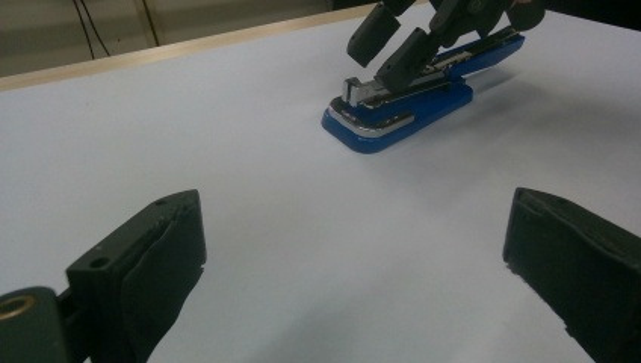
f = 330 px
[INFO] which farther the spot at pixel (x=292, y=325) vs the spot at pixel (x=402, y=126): the spot at pixel (x=402, y=126)
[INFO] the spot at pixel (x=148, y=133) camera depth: 0.241 m
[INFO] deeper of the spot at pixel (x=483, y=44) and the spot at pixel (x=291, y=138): the spot at pixel (x=483, y=44)
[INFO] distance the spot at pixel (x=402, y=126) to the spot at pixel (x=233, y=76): 0.172 m
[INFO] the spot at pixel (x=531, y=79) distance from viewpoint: 0.320 m
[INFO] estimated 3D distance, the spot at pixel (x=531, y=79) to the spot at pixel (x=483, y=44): 0.072 m
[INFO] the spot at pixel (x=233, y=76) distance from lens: 0.312 m
